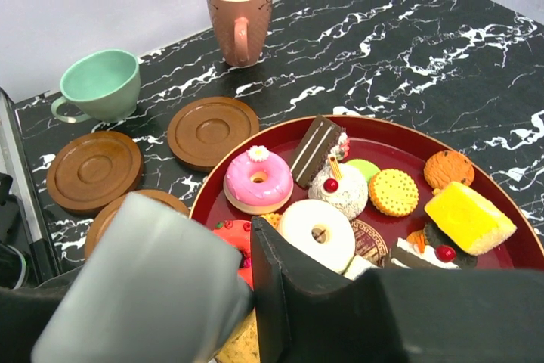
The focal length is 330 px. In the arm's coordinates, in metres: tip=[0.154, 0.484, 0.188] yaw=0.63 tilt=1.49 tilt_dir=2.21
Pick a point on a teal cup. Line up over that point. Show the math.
Teal cup: pixel (100, 85)
Where the gripper would land: (236, 315)
Error right in the picture ≈ -0.165 m
Error up in the picture ≈ 0.278 m
Picture right, in the arm's axes = (cos(yaw), sin(yaw)) = (cos(0.63), sin(0.63)) = (0.808, 0.589)
Picture up, in the arm's axes = (-sin(yaw), cos(yaw)) = (-0.589, 0.808)
Move = error right * picture right + error up * picture up = -0.165 * (0.808, 0.589) + 0.278 * (-0.589, 0.808) = (-0.297, 0.127) m
Target = tip + move = (0.154, 0.484) + (-0.297, 0.127) = (-0.143, 0.611) m
Length of the move = sqrt((-0.297)^2 + 0.127^2) = 0.323 m
Lined up before moving (within 0.02 m)? 0.323 >= 0.02, so no
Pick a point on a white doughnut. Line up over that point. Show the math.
White doughnut: pixel (311, 215)
Where the gripper would land: (236, 315)
Error right in the picture ≈ 0.072 m
Error up in the picture ≈ 0.071 m
Picture right, in the arm's axes = (cos(yaw), sin(yaw)) = (cos(0.63), sin(0.63)) = (0.808, 0.589)
Picture up, in the arm's axes = (-sin(yaw), cos(yaw)) = (-0.589, 0.808)
Move = error right * picture right + error up * picture up = 0.072 * (0.808, 0.589) + 0.071 * (-0.589, 0.808) = (0.016, 0.100) m
Target = tip + move = (0.154, 0.484) + (0.016, 0.100) = (0.170, 0.584) m
Length of the move = sqrt(0.016^2 + 0.100^2) = 0.101 m
Lined up before moving (within 0.02 m)? 0.101 >= 0.02, so no
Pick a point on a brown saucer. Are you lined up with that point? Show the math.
Brown saucer: pixel (215, 122)
Where the gripper would land: (236, 315)
Error right in the picture ≈ -0.017 m
Error up in the picture ≈ 0.219 m
Picture right, in the arm's axes = (cos(yaw), sin(yaw)) = (cos(0.63), sin(0.63)) = (0.808, 0.589)
Picture up, in the arm's axes = (-sin(yaw), cos(yaw)) = (-0.589, 0.808)
Move = error right * picture right + error up * picture up = -0.017 * (0.808, 0.589) + 0.219 * (-0.589, 0.808) = (-0.143, 0.167) m
Target = tip + move = (0.154, 0.484) + (-0.143, 0.167) = (0.011, 0.651) m
Length of the move = sqrt((-0.143)^2 + 0.167^2) = 0.220 m
Lined up (within 0.02 m)? 0.220 >= 0.02, so no
